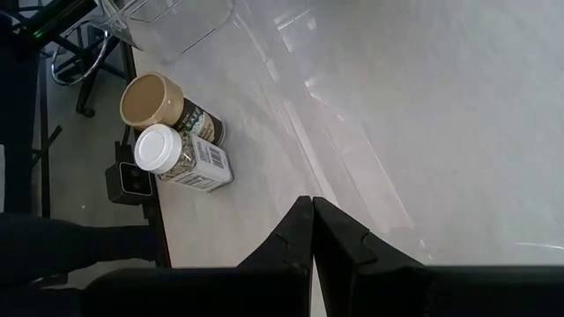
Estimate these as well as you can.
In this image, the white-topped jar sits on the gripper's left.
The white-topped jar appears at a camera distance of 0.258 metres.
